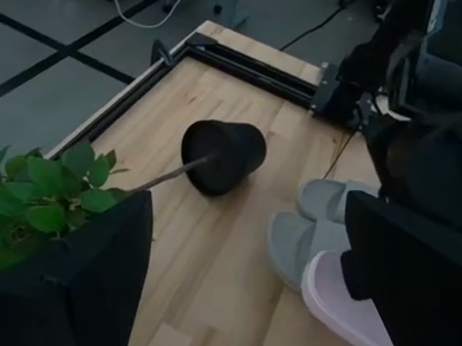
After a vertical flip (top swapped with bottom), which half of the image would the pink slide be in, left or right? right
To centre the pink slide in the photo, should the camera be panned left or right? right
